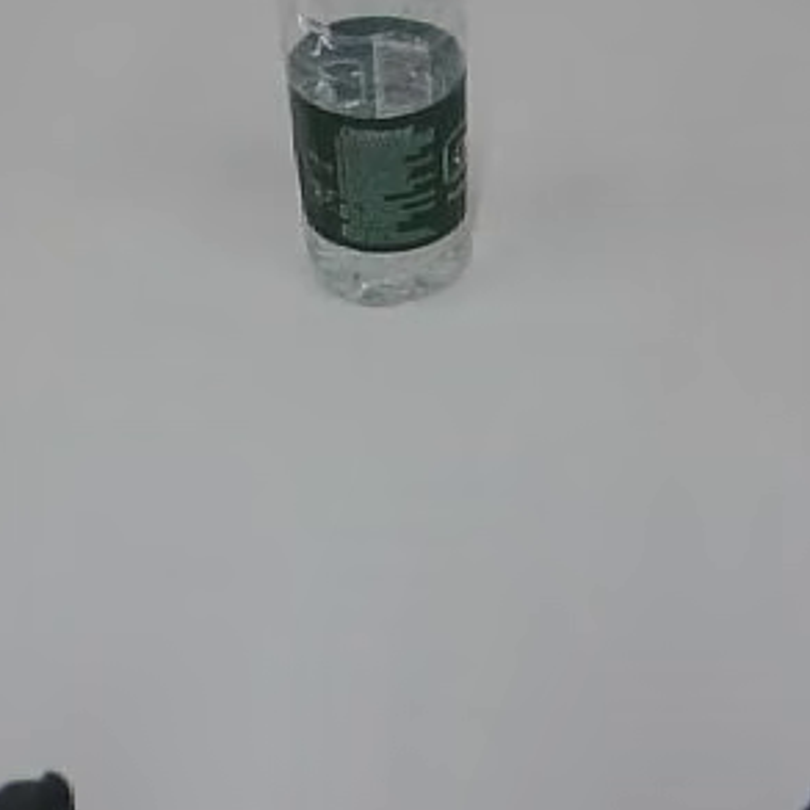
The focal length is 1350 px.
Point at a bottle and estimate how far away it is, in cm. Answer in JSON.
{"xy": [371, 139], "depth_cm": 42.4}
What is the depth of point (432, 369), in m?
0.47
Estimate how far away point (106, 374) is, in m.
0.47
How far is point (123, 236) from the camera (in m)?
0.51
